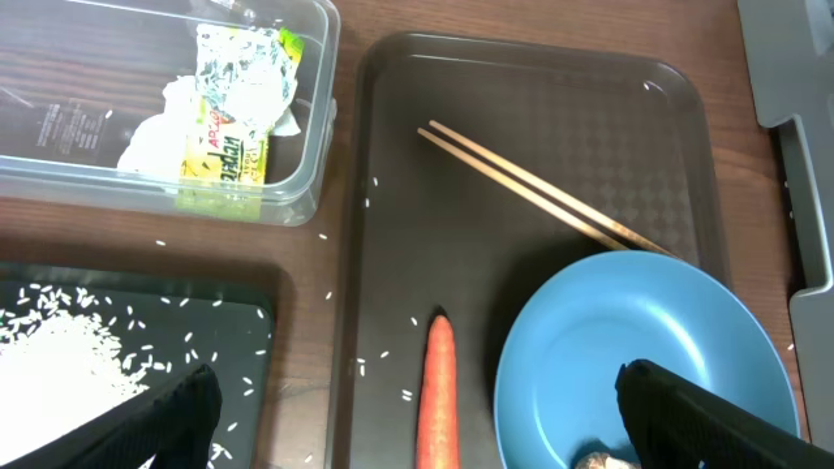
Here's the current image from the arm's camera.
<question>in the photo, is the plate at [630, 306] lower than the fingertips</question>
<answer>No</answer>
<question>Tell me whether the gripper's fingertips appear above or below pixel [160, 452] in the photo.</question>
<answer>Above</answer>
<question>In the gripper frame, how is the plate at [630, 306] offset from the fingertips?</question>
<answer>Right 15.7 centimeters, then down 11.4 centimeters, then forward 18.8 centimeters</answer>
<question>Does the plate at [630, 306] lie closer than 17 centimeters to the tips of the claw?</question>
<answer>No</answer>
